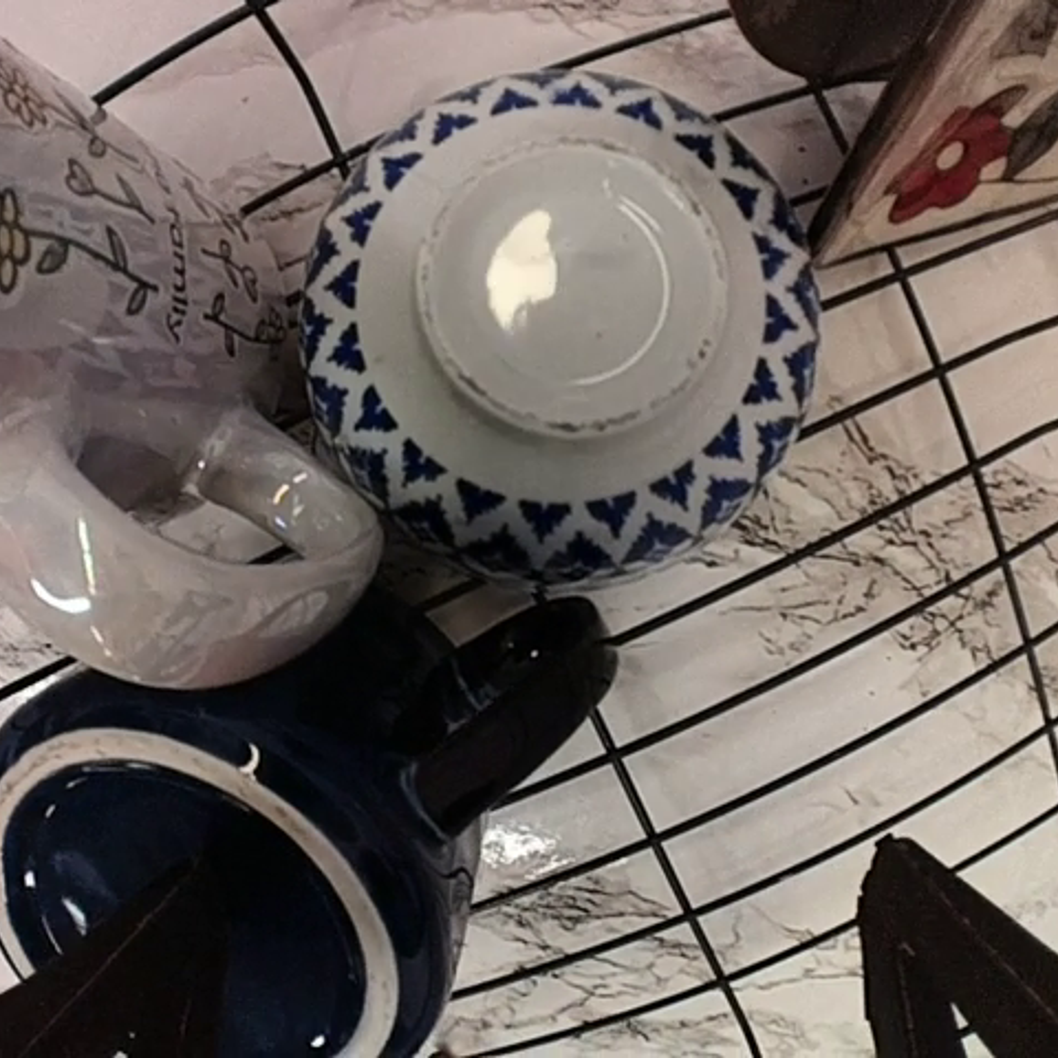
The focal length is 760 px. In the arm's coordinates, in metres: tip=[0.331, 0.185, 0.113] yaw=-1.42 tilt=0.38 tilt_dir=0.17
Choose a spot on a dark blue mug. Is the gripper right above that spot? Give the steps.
Dark blue mug: pixel (331, 781)
Going straight down, the gripper lands at: (537, 688)
Error right in the image ≈ -0.026 m
Error up in the image ≈ 0.019 m (measured parallel to the ground, though from here the point appears below the landing spot)
Image right, in the arm's axes = (cos(yaw), sin(yaw)) = (cos(-1.42), sin(-1.42)) = (0.150, -0.989)
Image up, in the arm's axes = (-sin(yaw), cos(yaw)) = (0.989, 0.150)
Move = error right × image right + error up × image up = -0.026 × (0.150, -0.989) + 0.019 × (0.989, 0.150) = (0.015, 0.029) m
New position = tip + move = (0.331, 0.185) + (0.015, 0.029) = (0.346, 0.214) m
Length of the move = √(0.015² + 0.029²) = 0.033 m
Lined up (within 0.02 m)? 0.033 ≥ 0.02, so no
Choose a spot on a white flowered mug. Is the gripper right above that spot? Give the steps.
White flowered mug: pixel (67, 329)
Going straight down, the gripper lands at: (537, 688)
Error right in the image ≈ -0.056 m
Error up in the image ≈ 0.077 m
Image right, in the arm's axes = (cos(yaw), sin(yaw)) = (cos(-1.42), sin(-1.42)) = (0.150, -0.989)
Image up, in the arm's axes = (-sin(yaw), cos(yaw)) = (0.989, 0.150)
Move = error right × image right + error up × image up = -0.056 × (0.150, -0.989) + 0.077 × (0.989, 0.150) = (0.068, 0.067) m
New position = tip + move = (0.331, 0.185) + (0.068, 0.067) = (0.399, 0.252) m
Length of the move = √(0.068² + 0.067²) = 0.095 m
Lined up (within 0.02 m)? 0.095 ≥ 0.02, so no
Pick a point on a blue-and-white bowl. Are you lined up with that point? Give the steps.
Blue-and-white bowl: pixel (560, 307)
Going straight down, the gripper lands at: (537, 688)
Error right in the image ≈ 0.005 m
Error up in the image ≈ 0.083 m
Image right, in the arm's axes = (cos(yaw), sin(yaw)) = (cos(-1.42), sin(-1.42)) = (0.150, -0.989)
Image up, in the arm's axes = (-sin(yaw), cos(yaw)) = (0.989, 0.150)
Move = error right × image right + error up × image up = 0.005 × (0.150, -0.989) + 0.083 × (0.989, 0.150) = (0.083, 0.008) m
New position = tip + move = (0.331, 0.185) + (0.083, 0.008) = (0.414, 0.193) m
Length of the move = √(0.083² + 0.008²) = 0.083 m
Lined up (within 0.02 m)? 0.083 ≥ 0.02, so no
